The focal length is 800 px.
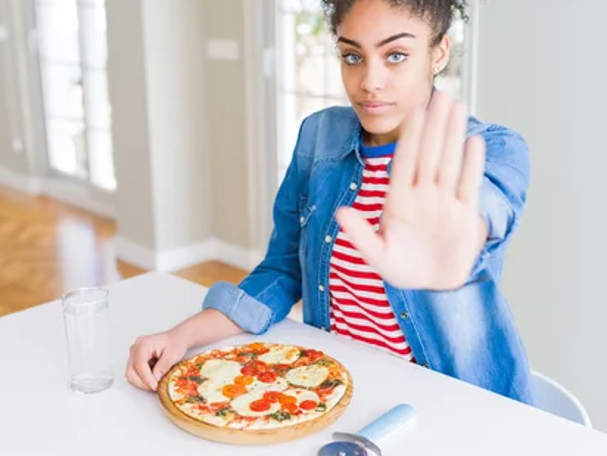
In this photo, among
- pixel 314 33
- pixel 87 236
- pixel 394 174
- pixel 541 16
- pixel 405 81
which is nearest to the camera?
pixel 394 174

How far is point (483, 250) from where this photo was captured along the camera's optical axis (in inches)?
40.5

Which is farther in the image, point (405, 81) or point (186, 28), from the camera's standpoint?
point (186, 28)

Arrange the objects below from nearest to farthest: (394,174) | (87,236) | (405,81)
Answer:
(394,174) → (405,81) → (87,236)

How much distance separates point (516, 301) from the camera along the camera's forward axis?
95.6 inches

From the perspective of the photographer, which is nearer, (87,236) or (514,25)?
(514,25)

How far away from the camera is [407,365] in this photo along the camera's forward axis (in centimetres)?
119

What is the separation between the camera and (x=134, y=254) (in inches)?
154

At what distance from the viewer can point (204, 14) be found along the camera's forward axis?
3.68 metres

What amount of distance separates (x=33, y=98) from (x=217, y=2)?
1.91m

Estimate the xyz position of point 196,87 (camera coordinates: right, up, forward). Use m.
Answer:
(-0.50, 0.66, 3.73)

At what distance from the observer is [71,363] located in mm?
1164

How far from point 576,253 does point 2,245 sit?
9.91ft

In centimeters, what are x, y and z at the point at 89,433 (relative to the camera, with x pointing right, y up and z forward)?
(-27, -26, 103)

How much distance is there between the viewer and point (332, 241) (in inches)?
52.5

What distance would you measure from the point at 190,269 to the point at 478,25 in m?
2.00

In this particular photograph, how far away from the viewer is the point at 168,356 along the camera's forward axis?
46.5 inches

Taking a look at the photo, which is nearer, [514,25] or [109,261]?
[514,25]

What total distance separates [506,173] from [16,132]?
4528mm

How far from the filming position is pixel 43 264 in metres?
3.89

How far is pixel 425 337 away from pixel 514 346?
14cm

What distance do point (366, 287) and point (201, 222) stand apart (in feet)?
8.75

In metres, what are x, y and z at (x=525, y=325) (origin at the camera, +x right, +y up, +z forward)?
(0.67, -0.29, 2.42)
